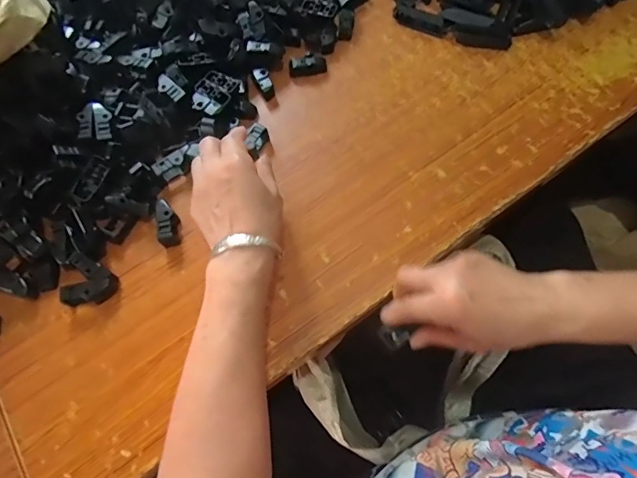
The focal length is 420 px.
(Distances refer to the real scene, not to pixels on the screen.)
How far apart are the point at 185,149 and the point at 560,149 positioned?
41.4 cm

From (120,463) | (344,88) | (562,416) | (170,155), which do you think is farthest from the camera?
(344,88)

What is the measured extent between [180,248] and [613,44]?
0.561 m

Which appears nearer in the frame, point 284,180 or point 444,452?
point 444,452

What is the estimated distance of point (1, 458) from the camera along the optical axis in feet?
1.243

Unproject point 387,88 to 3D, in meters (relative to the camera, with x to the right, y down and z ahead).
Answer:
(0.084, -0.184, 0.513)

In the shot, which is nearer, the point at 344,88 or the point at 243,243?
the point at 243,243

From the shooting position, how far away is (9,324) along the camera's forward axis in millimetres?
432

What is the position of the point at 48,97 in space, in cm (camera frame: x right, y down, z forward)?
(-30.1, -15.7, 46.8)

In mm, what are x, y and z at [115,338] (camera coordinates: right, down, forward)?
(-201, 99, 417)

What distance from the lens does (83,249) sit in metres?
0.429

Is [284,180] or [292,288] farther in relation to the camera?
[284,180]

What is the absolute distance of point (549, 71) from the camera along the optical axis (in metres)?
0.499

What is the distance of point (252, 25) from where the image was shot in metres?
0.509

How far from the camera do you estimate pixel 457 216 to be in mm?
443

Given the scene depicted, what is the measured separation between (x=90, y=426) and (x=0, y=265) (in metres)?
0.203

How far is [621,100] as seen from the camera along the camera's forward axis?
476mm

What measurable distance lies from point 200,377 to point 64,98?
0.367 m

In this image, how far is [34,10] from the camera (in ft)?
1.502

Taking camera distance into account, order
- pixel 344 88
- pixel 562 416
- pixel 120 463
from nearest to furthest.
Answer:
1. pixel 562 416
2. pixel 120 463
3. pixel 344 88

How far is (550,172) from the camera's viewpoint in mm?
452

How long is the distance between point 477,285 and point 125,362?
333 millimetres

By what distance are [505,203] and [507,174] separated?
0.035 m
